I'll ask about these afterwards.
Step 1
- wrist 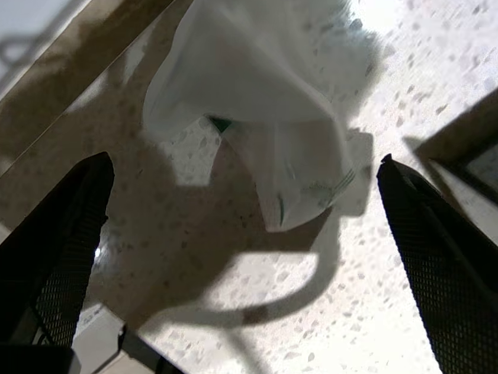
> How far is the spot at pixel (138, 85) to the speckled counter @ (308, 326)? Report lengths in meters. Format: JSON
{"value_m": 0.124}
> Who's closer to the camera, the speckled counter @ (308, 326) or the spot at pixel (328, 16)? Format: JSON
{"value": "spot at pixel (328, 16)"}
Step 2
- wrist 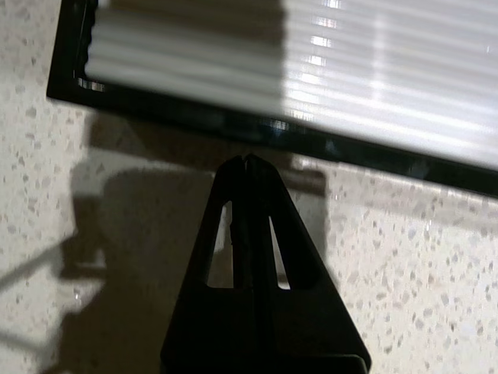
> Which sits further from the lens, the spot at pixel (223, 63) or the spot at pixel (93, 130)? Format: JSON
{"value": "spot at pixel (93, 130)"}
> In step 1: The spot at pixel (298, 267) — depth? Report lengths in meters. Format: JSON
{"value_m": 0.162}
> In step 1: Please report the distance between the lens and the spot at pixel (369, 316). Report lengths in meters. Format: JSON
{"value_m": 0.175}
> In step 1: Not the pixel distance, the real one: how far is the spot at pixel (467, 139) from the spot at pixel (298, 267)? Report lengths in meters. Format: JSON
{"value_m": 0.080}
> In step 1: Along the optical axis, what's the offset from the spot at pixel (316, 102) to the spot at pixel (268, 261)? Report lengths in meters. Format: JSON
{"value_m": 0.040}
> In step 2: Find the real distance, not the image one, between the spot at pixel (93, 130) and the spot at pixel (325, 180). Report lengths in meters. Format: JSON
{"value_m": 0.108}
